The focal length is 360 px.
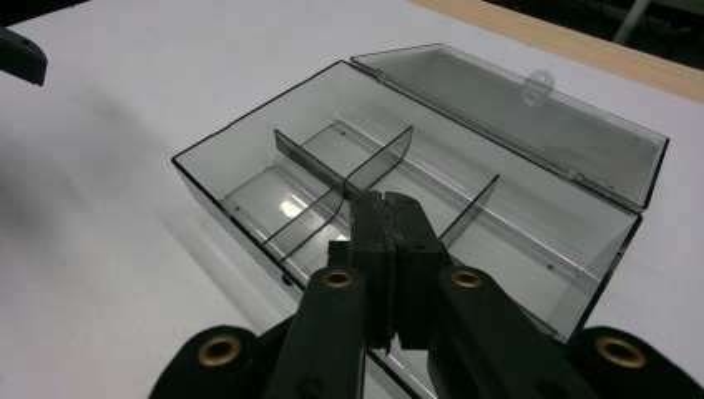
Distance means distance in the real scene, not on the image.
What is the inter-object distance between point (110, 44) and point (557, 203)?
15.66 inches

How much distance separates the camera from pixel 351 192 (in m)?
0.199

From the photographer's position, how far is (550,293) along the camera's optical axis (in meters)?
0.179

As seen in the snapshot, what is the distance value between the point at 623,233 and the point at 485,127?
78mm

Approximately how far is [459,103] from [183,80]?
0.225 metres

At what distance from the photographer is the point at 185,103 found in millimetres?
281

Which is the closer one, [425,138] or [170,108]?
[425,138]

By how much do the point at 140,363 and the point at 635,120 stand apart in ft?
1.118

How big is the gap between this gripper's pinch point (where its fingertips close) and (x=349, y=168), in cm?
12.4

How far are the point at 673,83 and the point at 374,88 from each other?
290 millimetres

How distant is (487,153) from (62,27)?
1.401 feet

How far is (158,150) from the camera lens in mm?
249

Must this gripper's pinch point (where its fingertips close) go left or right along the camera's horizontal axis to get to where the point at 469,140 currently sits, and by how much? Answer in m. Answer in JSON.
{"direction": "right", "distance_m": 0.056}

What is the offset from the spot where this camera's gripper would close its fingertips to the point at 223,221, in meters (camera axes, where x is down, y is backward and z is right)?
(0.005, -0.070, -0.074)

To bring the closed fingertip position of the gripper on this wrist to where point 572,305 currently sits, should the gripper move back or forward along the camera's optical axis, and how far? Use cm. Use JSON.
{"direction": "forward", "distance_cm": 4.5}

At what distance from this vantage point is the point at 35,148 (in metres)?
0.252

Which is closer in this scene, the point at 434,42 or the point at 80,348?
the point at 80,348

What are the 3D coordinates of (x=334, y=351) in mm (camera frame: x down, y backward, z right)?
(22, -53, -2)

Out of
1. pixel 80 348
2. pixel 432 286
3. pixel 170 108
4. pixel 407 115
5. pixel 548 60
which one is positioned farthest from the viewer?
pixel 548 60

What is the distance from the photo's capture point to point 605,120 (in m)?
0.251

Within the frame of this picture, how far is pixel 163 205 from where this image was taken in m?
0.219

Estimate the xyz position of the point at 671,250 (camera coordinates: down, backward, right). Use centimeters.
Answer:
(2.8, -19.2, 17.2)

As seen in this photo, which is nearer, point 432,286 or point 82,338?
point 432,286

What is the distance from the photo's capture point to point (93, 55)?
0.328 m

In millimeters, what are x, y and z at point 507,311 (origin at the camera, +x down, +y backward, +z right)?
(19, -61, 26)

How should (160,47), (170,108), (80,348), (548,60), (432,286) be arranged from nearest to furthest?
(432,286)
(80,348)
(170,108)
(548,60)
(160,47)

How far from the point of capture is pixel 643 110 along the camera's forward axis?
264 millimetres
